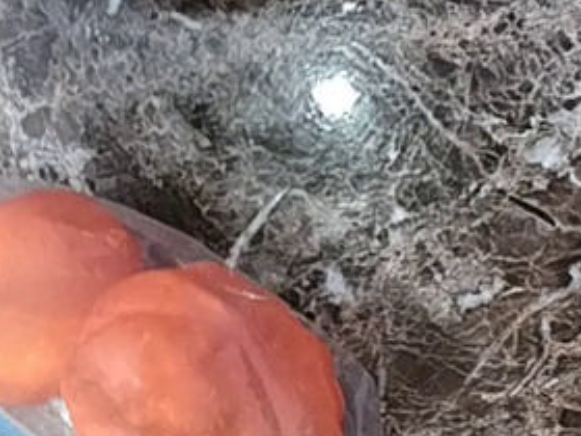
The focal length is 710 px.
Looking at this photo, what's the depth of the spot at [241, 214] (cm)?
25.1cm
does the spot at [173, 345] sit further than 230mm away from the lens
no
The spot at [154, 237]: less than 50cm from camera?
yes
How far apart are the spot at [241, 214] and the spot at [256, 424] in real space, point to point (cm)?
9.7cm
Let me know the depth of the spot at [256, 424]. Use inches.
6.7in
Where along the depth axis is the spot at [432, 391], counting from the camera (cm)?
21.4cm
